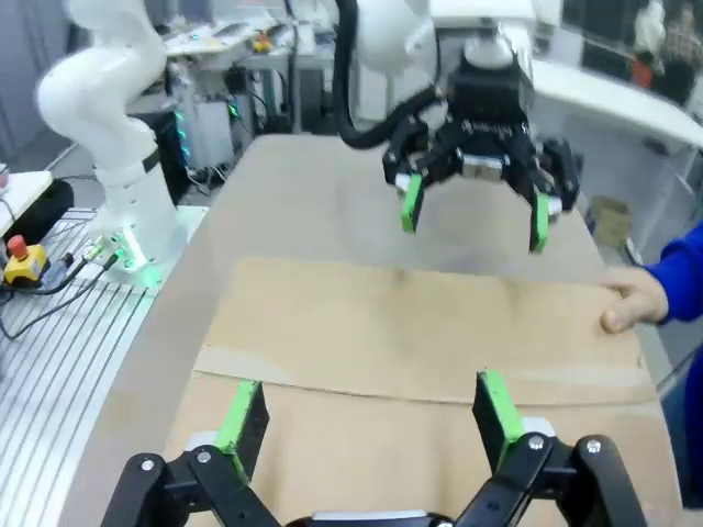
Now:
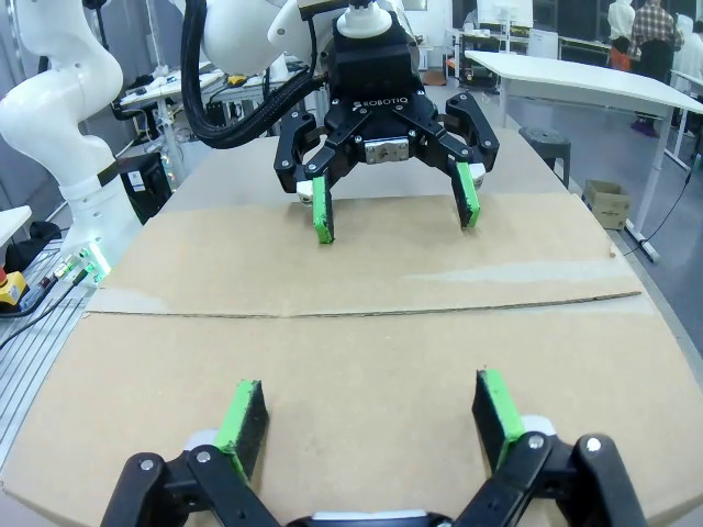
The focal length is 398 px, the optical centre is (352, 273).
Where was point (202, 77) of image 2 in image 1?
[227, 40]
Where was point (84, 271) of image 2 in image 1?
[114, 256]
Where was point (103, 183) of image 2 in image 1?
[147, 170]
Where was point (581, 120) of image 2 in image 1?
[595, 128]
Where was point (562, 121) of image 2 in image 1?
[577, 127]
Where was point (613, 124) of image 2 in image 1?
[625, 135]
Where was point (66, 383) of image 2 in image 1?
hidden
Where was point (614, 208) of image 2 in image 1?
[618, 227]
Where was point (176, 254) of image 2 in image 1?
[283, 314]
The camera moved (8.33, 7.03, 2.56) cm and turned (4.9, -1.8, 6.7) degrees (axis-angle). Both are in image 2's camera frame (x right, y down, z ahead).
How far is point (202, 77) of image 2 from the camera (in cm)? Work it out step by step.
Match in image 1: (227, 40)
Lens distortion: too large to triangulate
Depth ≈ 191.9 cm
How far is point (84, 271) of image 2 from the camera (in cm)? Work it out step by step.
Match in image 1: (114, 256)
Lens distortion: too large to triangulate
Depth ≈ 59.3 cm
